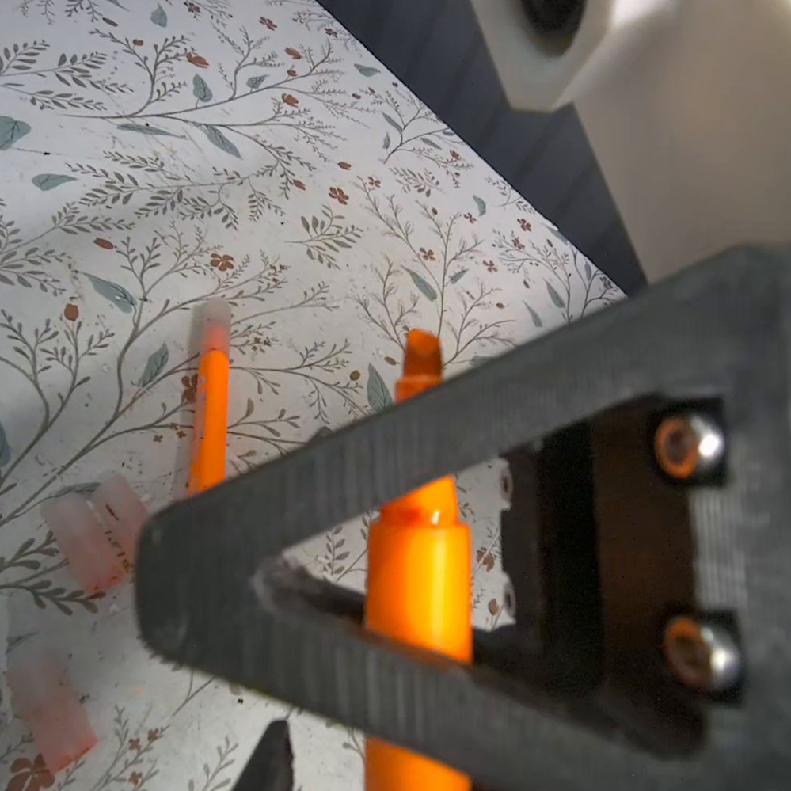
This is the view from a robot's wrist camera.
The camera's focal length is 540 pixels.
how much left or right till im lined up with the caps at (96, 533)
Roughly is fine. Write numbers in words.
Left four inches
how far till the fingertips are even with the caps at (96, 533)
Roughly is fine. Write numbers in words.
Five inches
